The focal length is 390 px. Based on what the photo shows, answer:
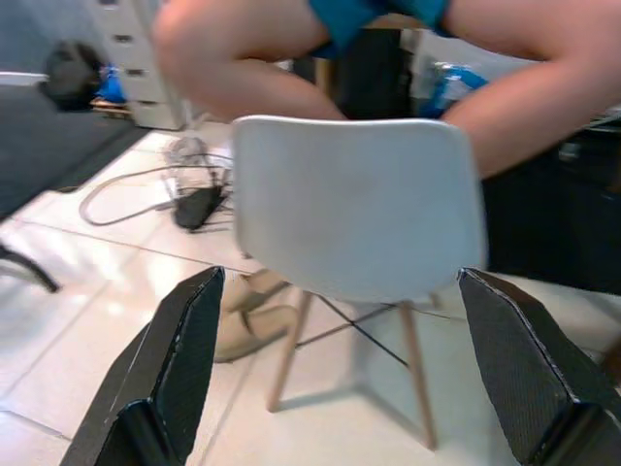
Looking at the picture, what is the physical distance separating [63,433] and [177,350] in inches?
42.55

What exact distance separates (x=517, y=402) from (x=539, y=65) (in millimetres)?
494

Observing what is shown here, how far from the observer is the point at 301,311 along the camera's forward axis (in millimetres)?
707

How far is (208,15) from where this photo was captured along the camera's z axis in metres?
0.532

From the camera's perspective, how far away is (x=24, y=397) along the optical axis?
0.992 m

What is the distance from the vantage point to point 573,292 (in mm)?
982

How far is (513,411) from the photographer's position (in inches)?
3.29

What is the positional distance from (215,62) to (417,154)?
13.49 inches

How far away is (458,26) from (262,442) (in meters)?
0.840

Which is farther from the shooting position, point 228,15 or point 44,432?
point 44,432

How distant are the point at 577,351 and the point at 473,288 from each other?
3.4 centimetres

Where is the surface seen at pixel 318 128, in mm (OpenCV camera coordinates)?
(6, -92, 360)

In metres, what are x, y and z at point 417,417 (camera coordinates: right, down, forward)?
(0.223, 0.400, 0.823)

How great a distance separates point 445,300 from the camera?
39.73 inches

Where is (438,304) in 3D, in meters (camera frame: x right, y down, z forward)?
(0.324, 0.195, 1.005)

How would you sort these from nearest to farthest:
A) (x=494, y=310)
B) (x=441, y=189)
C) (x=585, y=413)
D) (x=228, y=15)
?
(x=585, y=413)
(x=494, y=310)
(x=441, y=189)
(x=228, y=15)

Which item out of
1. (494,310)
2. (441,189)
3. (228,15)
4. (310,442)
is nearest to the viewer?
(494,310)

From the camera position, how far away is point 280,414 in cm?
85.6

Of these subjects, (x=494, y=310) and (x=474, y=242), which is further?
(x=474, y=242)

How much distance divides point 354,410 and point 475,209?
60.5 centimetres

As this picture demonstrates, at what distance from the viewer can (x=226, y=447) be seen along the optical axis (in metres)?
0.817

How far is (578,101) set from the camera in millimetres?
457
